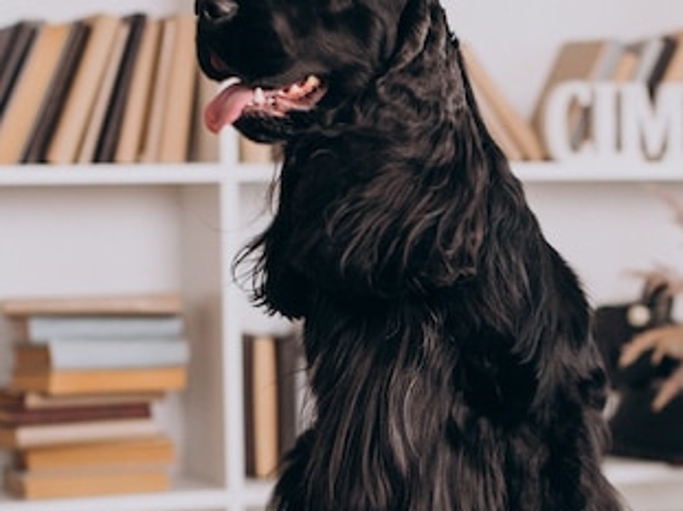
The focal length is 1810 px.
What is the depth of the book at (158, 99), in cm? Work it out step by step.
Edge pixels: (170, 17), (147, 163)
Real size ~ 23.2 cm
Size in the image = sqrt((170 - 147)**2 + (163 - 17)**2) = 148 px
Distance from the camera = focal length * real size / size in the image = 1810 * 23.2 / 148 = 283.7 cm
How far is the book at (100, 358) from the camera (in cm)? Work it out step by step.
Edge pixels: (14, 357), (189, 351)
Real size ~ 27.3 cm
Size in the image = sqrt((189 - 14)**2 + (357 - 351)**2) = 175 px
Distance from the camera = focal length * real size / size in the image = 1810 * 27.3 / 175 = 282.4 cm
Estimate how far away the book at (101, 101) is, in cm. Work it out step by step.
Edge pixels: (128, 23), (82, 165)
Real size ~ 23.1 cm
Size in the image = sqrt((128 - 82)**2 + (165 - 23)**2) = 149 px
Distance from the camera = focal length * real size / size in the image = 1810 * 23.1 / 149 = 280.6 cm
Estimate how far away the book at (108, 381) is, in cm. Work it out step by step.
Edge pixels: (7, 385), (186, 378)
Real size ~ 27.9 cm
Size in the image = sqrt((186 - 7)**2 + (385 - 378)**2) = 179 px
Distance from the camera = focal length * real size / size in the image = 1810 * 27.9 / 179 = 282.1 cm
